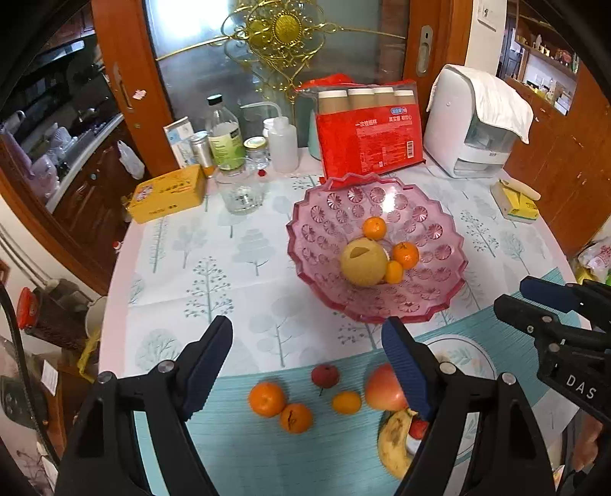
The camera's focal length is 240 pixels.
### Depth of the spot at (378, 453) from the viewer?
About 20.6 centimeters

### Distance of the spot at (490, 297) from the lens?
About 32.6 centimeters

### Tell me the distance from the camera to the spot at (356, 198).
About 40.7 centimeters

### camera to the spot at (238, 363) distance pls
About 29.5 centimeters

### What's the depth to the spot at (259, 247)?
About 40.2 centimeters

